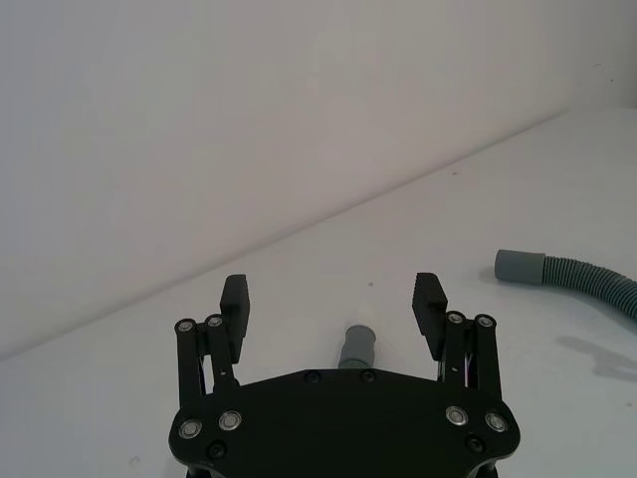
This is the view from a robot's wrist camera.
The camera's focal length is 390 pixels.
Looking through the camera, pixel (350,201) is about 54.7 centimeters away.
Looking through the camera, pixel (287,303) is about 38.3 centimeters away.
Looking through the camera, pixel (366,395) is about 10.2 centimeters away.
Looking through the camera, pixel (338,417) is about 9.6 centimeters away.
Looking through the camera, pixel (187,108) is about 38.6 centimeters away.
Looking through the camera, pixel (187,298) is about 40.5 centimeters away.
